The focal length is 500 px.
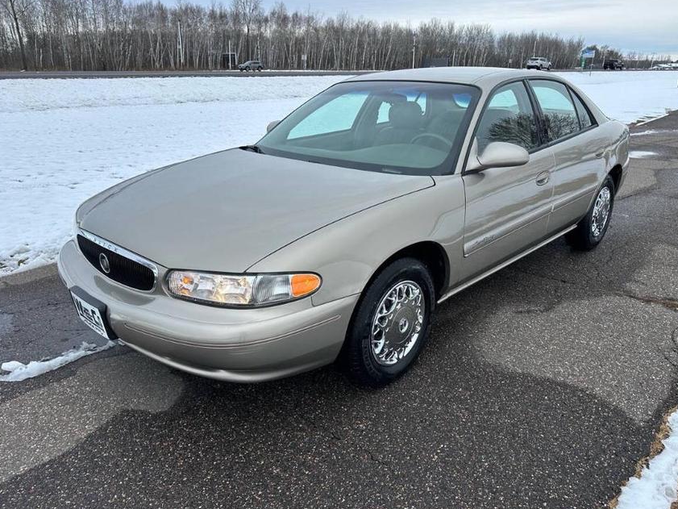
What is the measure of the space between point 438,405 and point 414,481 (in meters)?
0.54

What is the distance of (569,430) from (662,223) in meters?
4.25

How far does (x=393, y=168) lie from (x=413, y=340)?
38.8 inches

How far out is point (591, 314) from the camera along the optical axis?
11.4 feet

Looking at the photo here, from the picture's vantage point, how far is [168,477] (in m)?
2.06

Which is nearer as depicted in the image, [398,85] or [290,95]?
[398,85]

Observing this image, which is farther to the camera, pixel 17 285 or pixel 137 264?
pixel 17 285

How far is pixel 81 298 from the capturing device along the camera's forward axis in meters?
2.42

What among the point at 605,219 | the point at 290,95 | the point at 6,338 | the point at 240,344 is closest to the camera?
the point at 240,344

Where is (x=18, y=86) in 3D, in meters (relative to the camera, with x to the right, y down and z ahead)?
(-11.33, -5.92, 17.61)

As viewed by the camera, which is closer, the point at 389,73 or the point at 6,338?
the point at 6,338

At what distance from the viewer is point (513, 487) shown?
2.01 m

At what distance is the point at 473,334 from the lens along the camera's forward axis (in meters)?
3.21

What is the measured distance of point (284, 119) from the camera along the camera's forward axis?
391cm

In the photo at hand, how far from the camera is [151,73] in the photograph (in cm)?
3459

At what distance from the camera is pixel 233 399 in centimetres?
256

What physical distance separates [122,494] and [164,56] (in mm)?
72720

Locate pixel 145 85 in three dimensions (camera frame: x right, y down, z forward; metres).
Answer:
(-8.00, -7.01, 20.62)

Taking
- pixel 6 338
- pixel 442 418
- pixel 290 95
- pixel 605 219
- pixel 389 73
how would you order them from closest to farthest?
pixel 442 418, pixel 6 338, pixel 389 73, pixel 605 219, pixel 290 95

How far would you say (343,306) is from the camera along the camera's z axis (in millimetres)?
2204

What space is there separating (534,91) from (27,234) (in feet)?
15.7

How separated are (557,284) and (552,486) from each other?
2.26 metres

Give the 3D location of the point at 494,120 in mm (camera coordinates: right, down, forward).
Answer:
(994, -854, 3169)
